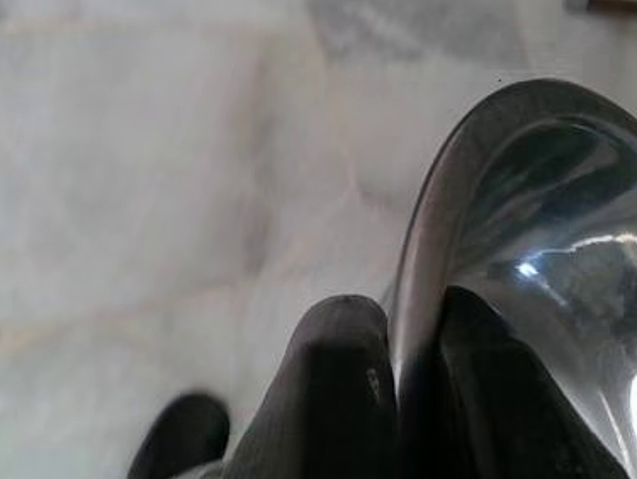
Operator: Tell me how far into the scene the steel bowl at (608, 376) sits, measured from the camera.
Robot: Approximately 19.4 cm.
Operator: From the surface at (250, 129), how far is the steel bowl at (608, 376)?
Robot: Approximately 56.9 cm.
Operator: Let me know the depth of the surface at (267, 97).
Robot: Approximately 73.4 cm.
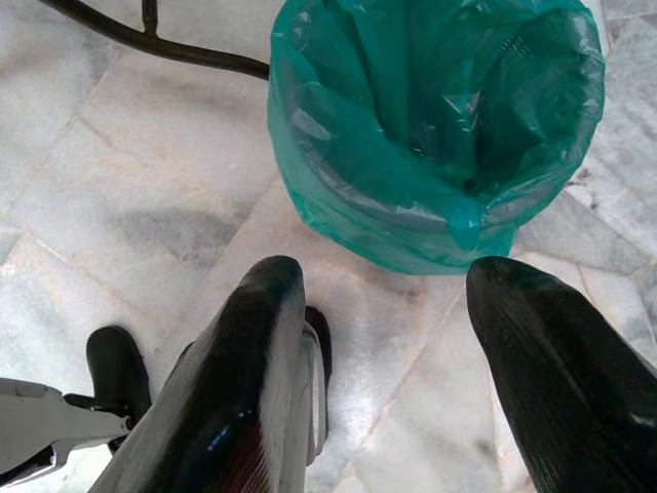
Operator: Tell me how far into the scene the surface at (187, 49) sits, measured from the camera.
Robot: Approximately 52.9 cm.
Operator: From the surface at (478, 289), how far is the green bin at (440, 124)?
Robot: Approximately 47.1 cm.
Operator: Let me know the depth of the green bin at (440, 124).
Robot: Approximately 52.4 cm.
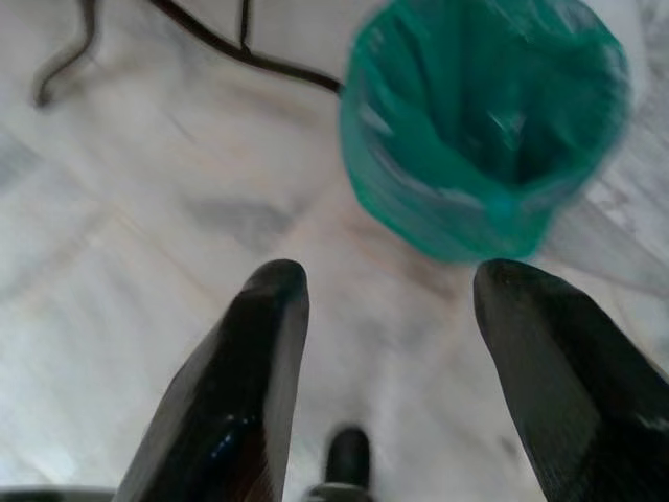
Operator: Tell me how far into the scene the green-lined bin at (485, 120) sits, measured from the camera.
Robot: Approximately 56.7 cm.
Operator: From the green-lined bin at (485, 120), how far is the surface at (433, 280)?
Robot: Approximately 25.3 cm.
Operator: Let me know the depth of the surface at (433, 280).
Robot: Approximately 67.3 cm.
